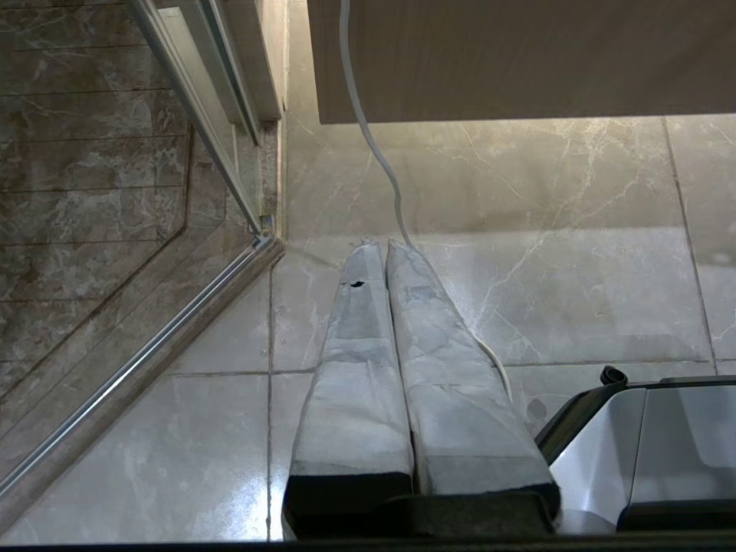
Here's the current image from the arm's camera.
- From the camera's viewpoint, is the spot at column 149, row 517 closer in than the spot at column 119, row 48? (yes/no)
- Yes
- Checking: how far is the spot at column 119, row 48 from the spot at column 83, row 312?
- Straight line: 386 mm.
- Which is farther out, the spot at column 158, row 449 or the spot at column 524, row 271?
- My answer is the spot at column 524, row 271.
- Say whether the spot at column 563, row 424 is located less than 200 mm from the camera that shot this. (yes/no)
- No
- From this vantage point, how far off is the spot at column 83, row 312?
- I'd say 584 mm.
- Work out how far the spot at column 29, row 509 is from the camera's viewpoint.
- I'd estimate 536 mm.
